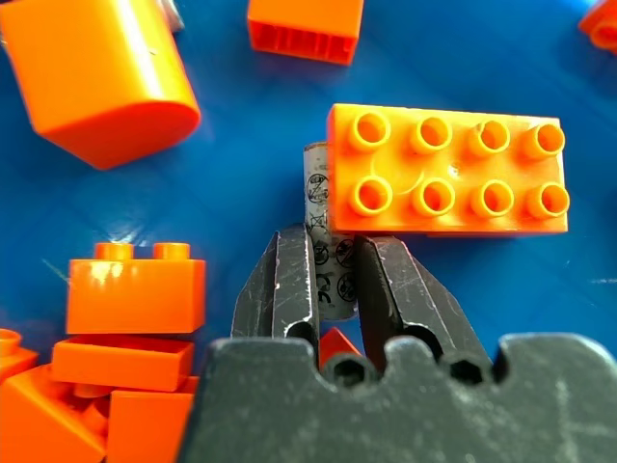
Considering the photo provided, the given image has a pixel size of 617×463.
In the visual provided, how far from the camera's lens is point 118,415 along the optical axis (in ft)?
0.31

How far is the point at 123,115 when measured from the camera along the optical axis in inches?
3.54

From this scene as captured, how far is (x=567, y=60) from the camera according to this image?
138 millimetres

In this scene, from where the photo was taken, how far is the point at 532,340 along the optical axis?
0.05 metres

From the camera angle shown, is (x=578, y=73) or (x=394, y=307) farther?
(x=578, y=73)

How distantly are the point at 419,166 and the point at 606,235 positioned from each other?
84 millimetres

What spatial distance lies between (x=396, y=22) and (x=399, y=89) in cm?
2.4

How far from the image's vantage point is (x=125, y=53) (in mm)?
88

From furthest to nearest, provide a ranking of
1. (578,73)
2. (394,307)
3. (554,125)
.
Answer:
(578,73), (554,125), (394,307)

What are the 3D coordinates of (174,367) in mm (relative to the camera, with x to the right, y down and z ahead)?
(-33, 35, 97)

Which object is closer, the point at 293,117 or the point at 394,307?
the point at 394,307

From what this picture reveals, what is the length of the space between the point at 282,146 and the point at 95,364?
0.08 metres

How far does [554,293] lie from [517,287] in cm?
1.4

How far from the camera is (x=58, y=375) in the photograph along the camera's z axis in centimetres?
9.3

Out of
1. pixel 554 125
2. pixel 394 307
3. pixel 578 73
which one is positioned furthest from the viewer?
pixel 578 73

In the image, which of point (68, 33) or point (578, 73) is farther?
point (578, 73)

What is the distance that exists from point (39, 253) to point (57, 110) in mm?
52

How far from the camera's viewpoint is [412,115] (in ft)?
0.32

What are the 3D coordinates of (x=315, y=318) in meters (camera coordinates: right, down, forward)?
(0.002, 0.015, 0.066)

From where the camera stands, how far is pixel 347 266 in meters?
0.10

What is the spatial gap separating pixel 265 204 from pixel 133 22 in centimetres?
6.0

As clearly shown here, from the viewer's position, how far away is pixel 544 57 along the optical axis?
5.41 inches

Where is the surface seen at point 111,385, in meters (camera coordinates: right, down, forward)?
(-0.048, 0.039, 0.094)
